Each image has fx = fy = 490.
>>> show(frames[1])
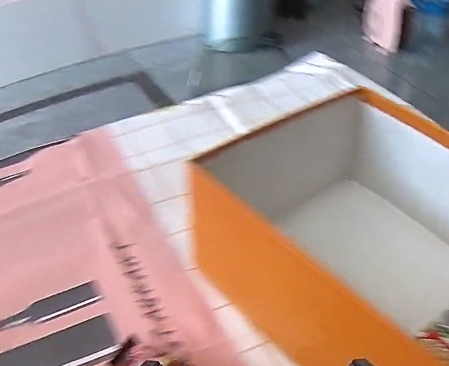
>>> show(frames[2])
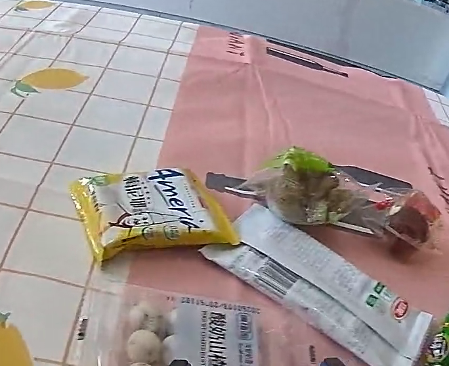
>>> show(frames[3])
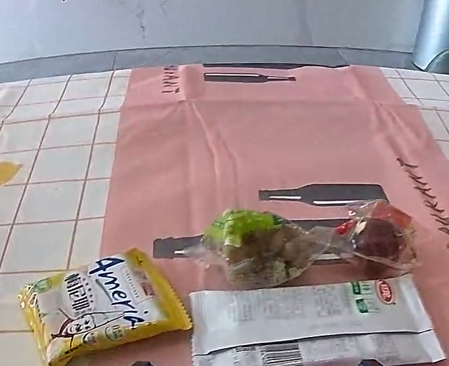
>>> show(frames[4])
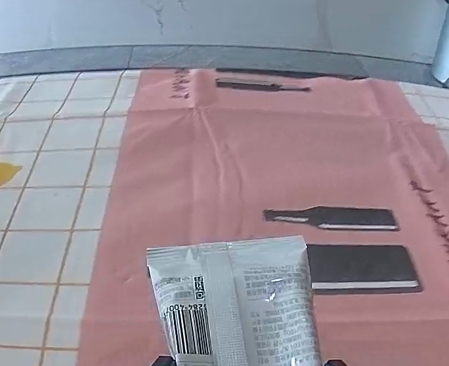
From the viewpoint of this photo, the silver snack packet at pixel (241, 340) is 147 mm away.
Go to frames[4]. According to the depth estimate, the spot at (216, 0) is 1607 mm from the camera.
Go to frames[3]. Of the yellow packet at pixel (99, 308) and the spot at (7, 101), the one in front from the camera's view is the yellow packet at pixel (99, 308).
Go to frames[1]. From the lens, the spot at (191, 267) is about 410 mm away.
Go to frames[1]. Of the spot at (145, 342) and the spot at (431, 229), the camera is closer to the spot at (145, 342).
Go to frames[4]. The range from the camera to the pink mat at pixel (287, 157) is 405 mm.
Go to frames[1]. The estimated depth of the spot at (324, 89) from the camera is 661 mm.
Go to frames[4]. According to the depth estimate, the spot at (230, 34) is 1680 mm from the camera.
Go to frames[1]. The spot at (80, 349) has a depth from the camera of 346 mm.
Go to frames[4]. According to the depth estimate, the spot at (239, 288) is 160 mm from the camera.
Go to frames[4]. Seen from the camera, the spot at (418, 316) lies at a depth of 277 mm.
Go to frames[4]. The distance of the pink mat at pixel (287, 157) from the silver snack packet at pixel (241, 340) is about 271 mm.
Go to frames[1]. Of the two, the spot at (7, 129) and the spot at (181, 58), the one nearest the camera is the spot at (7, 129).
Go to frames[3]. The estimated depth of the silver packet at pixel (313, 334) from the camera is 250 mm.
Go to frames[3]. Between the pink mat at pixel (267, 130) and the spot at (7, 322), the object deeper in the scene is the pink mat at pixel (267, 130).
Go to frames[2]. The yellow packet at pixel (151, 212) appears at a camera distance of 283 mm.
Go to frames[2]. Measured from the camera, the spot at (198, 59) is 477 mm away.
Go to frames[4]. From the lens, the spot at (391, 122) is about 466 mm away.
